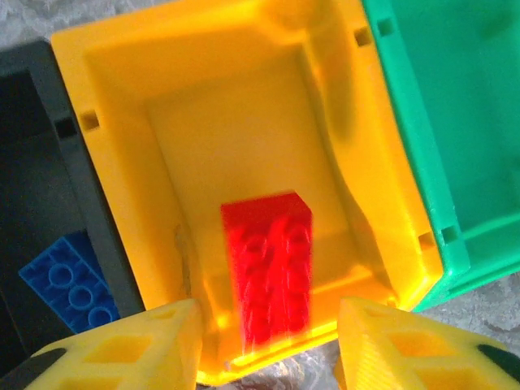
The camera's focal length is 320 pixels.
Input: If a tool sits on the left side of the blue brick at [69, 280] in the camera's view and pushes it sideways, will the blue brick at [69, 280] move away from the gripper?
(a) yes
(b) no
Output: b
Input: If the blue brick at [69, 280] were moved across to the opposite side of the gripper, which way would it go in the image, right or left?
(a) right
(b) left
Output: a
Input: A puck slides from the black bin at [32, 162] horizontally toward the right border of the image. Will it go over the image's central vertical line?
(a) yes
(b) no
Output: a
